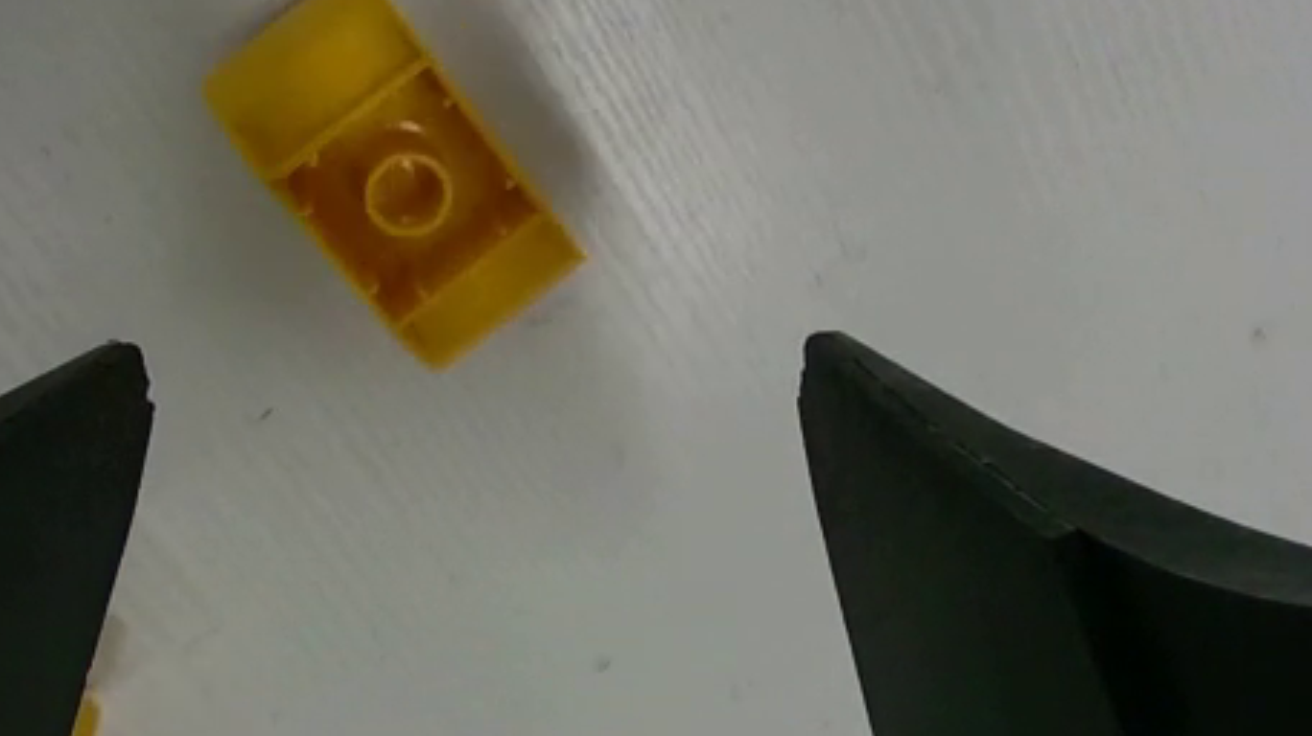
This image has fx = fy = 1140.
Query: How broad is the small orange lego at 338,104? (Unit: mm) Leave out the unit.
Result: 31
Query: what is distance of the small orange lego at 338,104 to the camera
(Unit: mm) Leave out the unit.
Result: 170
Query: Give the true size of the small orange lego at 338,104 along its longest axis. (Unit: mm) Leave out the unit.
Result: 60
